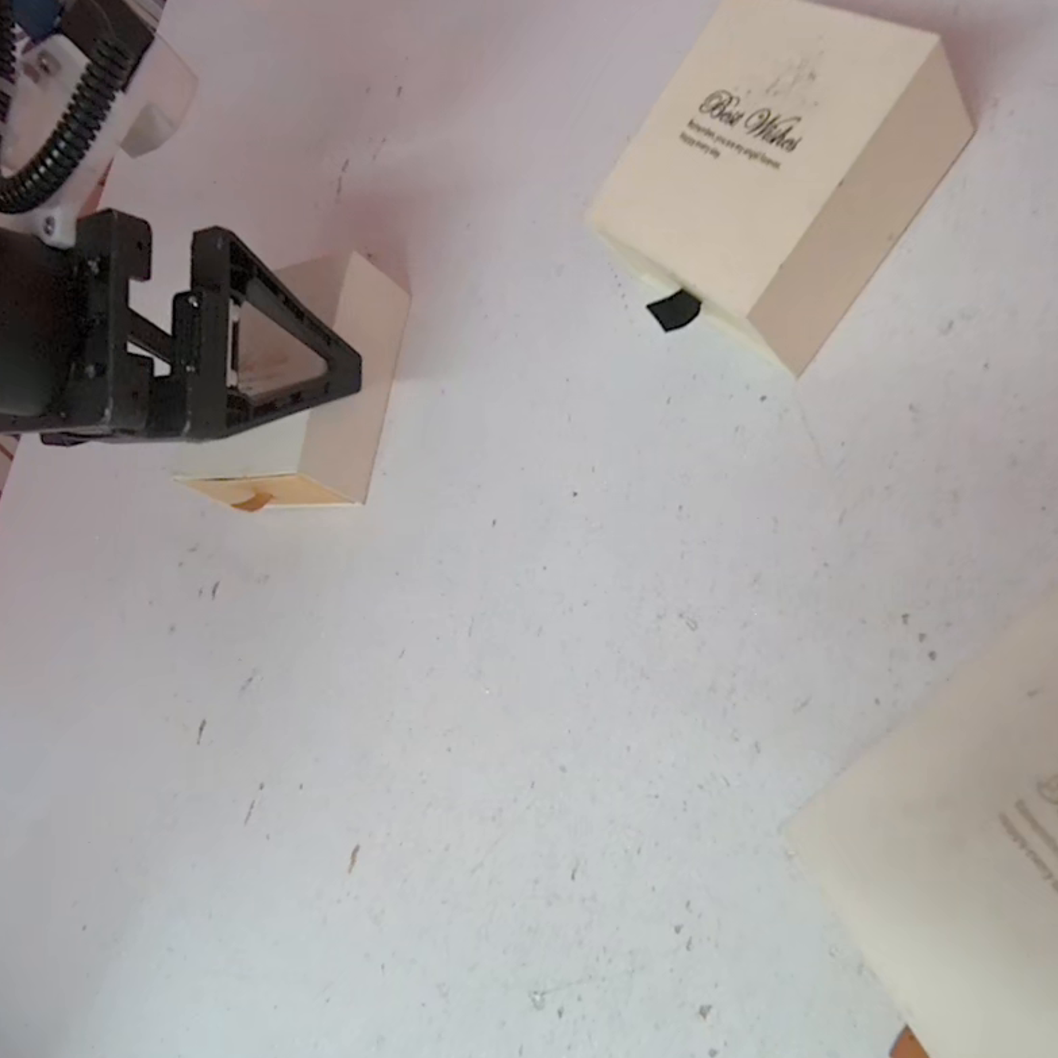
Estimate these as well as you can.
For the box located at (x=807, y=129), the width is 87 millimeters.
